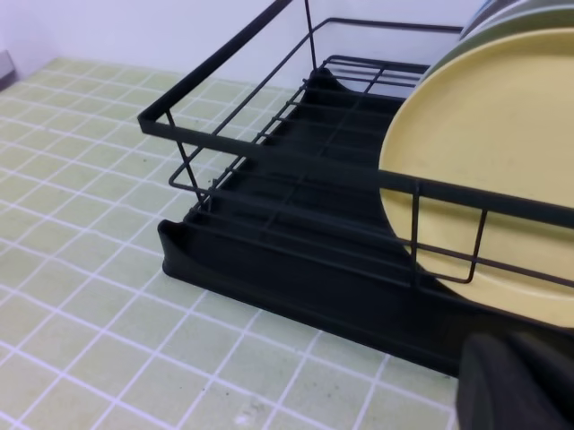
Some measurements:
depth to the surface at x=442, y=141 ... 13 in
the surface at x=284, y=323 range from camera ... 15 in
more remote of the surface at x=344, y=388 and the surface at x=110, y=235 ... the surface at x=110, y=235
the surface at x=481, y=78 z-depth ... 12 in
